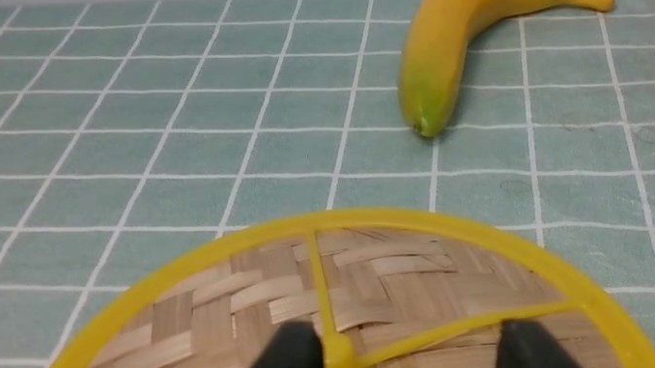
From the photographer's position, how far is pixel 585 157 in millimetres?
398

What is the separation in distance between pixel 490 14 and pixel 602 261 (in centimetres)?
19.3

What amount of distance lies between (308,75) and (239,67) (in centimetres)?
4.3

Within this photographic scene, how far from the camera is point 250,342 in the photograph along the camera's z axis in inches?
11.97

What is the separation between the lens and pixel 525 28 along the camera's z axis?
50.0 cm

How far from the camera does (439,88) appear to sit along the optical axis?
414mm

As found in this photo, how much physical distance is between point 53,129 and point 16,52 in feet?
0.323

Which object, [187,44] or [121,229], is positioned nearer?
[121,229]

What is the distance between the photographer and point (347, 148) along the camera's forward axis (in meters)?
0.425

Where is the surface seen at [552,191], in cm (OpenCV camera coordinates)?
(10.0, 0.3, 38.1)

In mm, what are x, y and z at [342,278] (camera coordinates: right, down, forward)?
(6, 35, 324)

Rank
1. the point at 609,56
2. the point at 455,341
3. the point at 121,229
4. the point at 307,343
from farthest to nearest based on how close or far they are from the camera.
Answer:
the point at 609,56 → the point at 121,229 → the point at 455,341 → the point at 307,343

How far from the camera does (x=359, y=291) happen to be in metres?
0.317

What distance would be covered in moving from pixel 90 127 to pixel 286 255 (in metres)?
0.173

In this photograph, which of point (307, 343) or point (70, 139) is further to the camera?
point (70, 139)

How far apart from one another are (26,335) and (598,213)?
23.7cm

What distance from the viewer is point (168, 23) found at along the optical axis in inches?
21.63

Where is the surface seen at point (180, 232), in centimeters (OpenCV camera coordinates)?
(-6.4, 2.1, 38.8)

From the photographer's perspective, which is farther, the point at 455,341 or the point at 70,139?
the point at 70,139

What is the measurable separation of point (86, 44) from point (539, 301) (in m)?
0.344

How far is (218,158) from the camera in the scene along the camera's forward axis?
429mm

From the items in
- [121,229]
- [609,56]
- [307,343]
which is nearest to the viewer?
[307,343]

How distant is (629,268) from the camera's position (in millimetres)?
339
